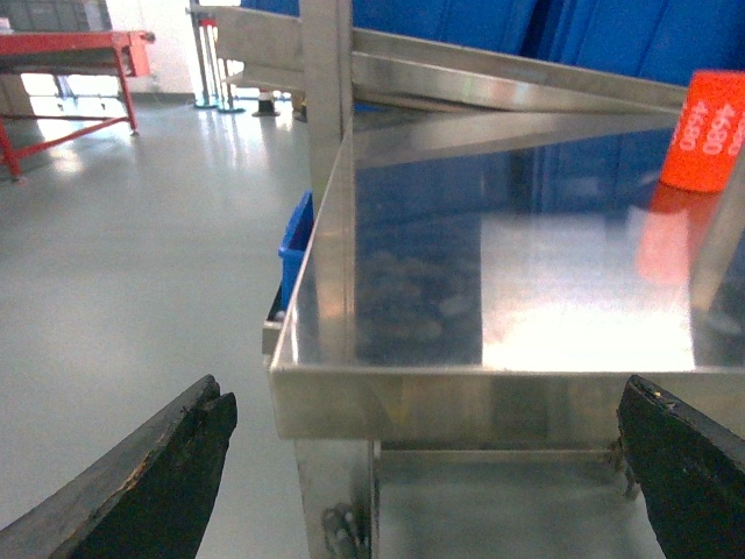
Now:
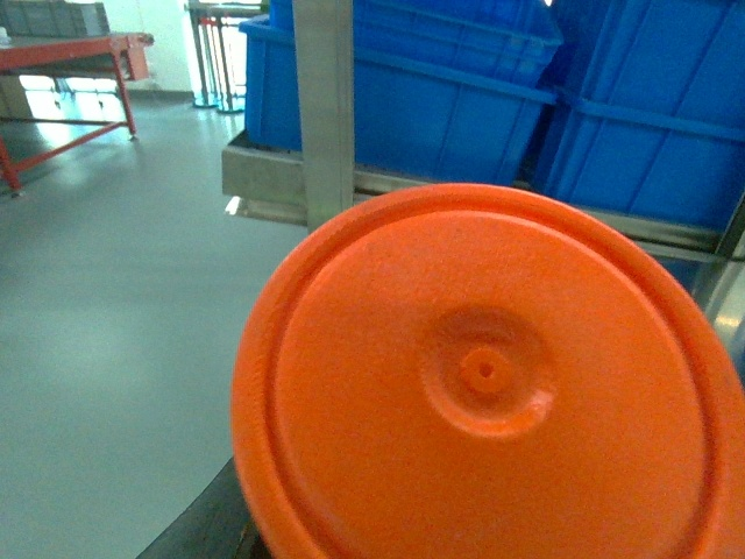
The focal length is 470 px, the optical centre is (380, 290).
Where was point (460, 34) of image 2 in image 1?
out of view
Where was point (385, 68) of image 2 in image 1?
out of view
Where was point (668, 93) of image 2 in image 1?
out of view
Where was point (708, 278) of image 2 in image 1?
hidden
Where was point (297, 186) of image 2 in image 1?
[293, 47]
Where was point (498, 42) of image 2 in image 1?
out of view
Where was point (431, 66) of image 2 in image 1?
out of view
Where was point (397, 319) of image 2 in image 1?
out of view
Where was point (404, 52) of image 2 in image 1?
out of view
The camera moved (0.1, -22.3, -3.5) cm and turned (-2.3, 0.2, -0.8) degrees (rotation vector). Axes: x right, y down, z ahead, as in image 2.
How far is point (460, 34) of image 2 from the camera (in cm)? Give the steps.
Same point in image 1: out of view, so can't triangulate
Estimated depth ≈ 66.3 cm
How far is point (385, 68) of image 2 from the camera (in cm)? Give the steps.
Same point in image 1: out of view, so can't triangulate
Estimated depth ≈ 68.4 cm
